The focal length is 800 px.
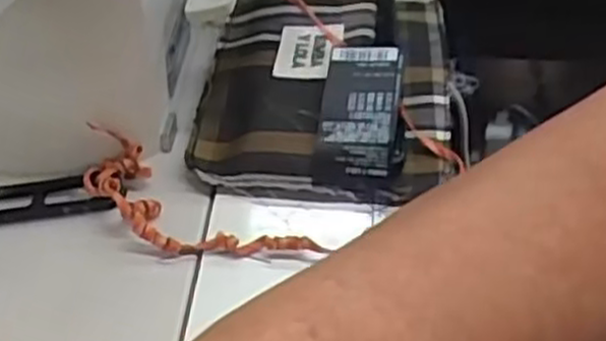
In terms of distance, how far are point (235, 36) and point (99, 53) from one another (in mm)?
128

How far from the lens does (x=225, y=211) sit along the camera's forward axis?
37.5 centimetres

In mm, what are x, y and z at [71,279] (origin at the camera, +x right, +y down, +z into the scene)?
(-100, 47, 346)

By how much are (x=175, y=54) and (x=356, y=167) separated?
11.9 centimetres

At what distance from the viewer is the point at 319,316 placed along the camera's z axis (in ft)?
0.825

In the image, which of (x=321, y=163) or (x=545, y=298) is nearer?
(x=545, y=298)

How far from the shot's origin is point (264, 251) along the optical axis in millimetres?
348

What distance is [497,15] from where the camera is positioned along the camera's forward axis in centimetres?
91.3

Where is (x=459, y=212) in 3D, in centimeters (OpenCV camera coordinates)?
(5.6, 1.5, 29.3)

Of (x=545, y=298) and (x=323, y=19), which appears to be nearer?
(x=545, y=298)

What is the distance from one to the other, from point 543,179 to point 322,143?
0.113 metres

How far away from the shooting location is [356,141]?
376 millimetres

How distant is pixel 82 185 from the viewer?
368 millimetres

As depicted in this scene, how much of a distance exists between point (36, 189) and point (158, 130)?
65 millimetres

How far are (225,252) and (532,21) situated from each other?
0.698 metres

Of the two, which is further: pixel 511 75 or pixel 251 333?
pixel 511 75

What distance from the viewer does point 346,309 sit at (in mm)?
254

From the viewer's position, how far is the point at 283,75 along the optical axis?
425 millimetres

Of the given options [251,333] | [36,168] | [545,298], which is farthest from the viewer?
[36,168]

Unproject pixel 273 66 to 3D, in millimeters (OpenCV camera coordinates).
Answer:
(-16, -56, 434)

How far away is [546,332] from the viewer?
0.277 meters

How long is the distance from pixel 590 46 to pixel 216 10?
0.832 metres

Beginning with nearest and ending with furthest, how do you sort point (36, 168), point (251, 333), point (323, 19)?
point (251, 333), point (36, 168), point (323, 19)
